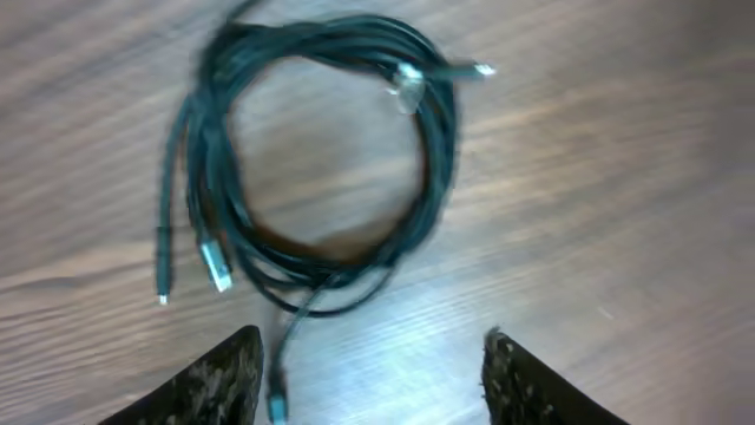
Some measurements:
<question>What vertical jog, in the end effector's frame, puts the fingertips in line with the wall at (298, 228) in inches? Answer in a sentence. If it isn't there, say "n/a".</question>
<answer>n/a</answer>
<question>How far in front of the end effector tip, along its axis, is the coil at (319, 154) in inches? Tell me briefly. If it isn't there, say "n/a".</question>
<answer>4.7 inches ahead.</answer>
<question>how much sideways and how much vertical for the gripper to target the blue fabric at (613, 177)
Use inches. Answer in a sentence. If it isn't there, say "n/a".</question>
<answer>n/a</answer>
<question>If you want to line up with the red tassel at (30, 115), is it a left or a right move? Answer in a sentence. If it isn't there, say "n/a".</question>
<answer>n/a</answer>
